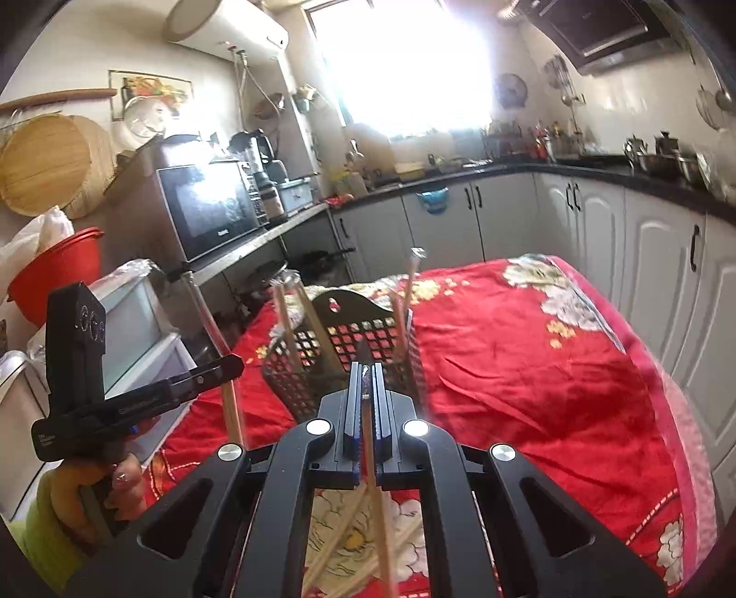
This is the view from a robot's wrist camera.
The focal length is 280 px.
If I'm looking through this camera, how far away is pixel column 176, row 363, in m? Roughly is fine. 0.53 m.
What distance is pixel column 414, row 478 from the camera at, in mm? Roughly 66 mm from the viewpoint.
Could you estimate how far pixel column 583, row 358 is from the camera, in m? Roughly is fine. Around 0.28 m.
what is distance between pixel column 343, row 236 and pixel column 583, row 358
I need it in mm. About 1555 mm apart.
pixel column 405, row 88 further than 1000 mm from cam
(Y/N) Y.
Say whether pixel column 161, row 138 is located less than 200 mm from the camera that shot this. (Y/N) N.
